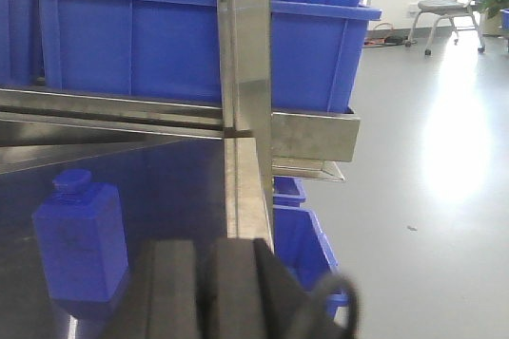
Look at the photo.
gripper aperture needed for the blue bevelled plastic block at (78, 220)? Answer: 55 millimetres
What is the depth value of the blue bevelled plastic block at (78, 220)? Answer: 303 millimetres
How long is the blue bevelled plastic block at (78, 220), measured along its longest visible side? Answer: 92 millimetres
